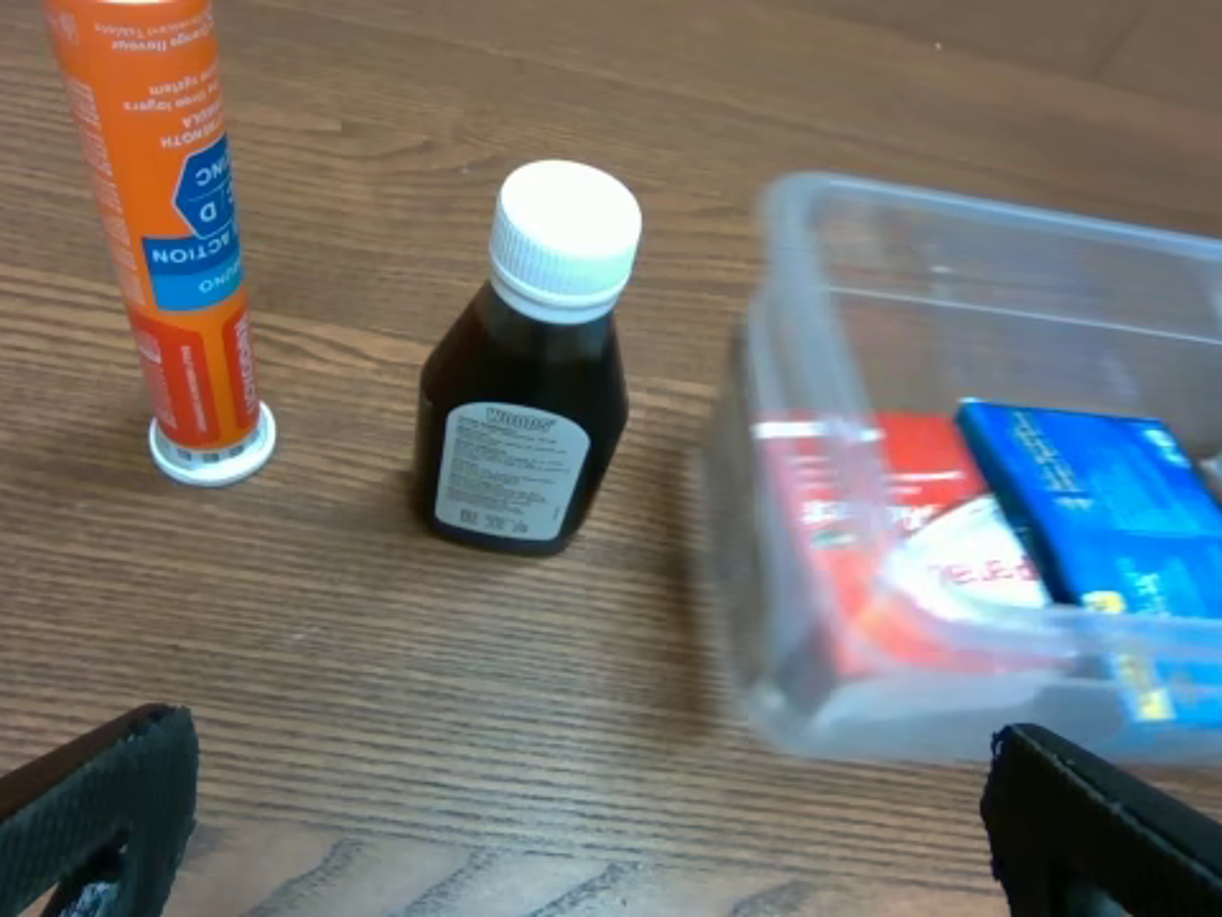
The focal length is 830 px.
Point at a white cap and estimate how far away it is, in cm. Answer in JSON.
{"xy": [566, 233], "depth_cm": 15.9}
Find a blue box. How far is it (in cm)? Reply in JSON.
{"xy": [1136, 546], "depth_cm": 23.2}
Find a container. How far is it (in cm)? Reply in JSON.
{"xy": [938, 296], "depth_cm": 25.0}
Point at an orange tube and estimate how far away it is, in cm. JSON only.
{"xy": [136, 47], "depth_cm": 13.9}
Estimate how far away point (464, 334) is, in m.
0.191
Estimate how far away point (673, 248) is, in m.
0.350
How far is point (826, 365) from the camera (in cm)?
18.1
